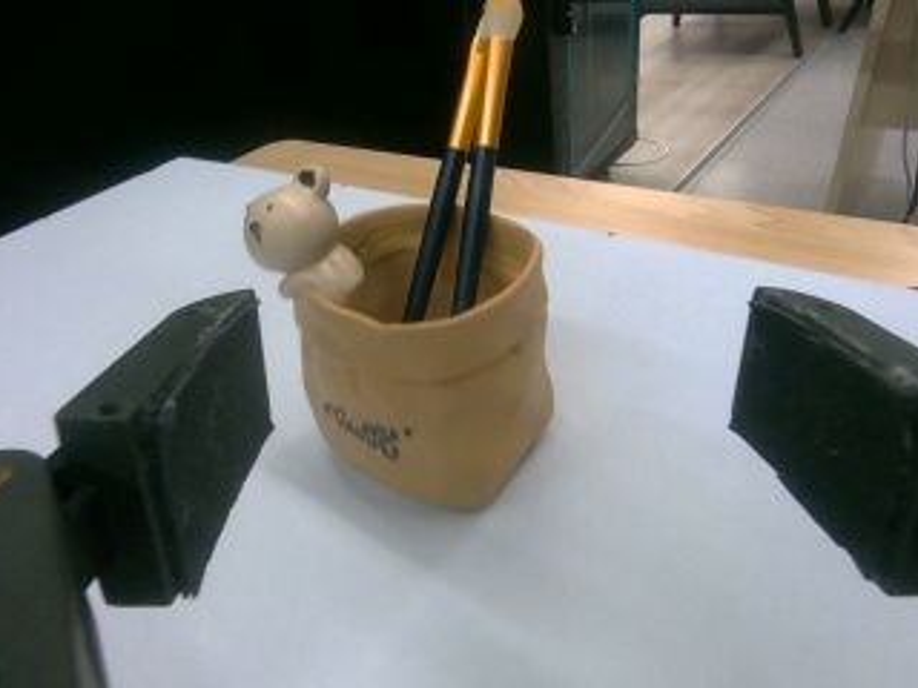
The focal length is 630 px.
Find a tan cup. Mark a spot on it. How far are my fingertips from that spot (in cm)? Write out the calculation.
Where the fingertips would meet: pixel (507, 380), depth ≈ 11.2 cm
Tan cup: pixel (426, 391), depth ≈ 17.0 cm
Ahead = object depth - fingertip depth = 17.0 - 11.2 = 5.8 cm
Right of the fingertips ≈ -1.8 cm
Down from the fingertips ≈ 0.7 cm
Distance = √(ahead² + right² + down²) = √(5.8² + (-1.8)² + 0.7²) = 6.1 cm
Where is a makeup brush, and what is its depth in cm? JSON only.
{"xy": [440, 213], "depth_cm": 20.0}
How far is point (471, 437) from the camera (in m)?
0.184
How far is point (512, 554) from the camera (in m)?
0.189
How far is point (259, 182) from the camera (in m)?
0.468
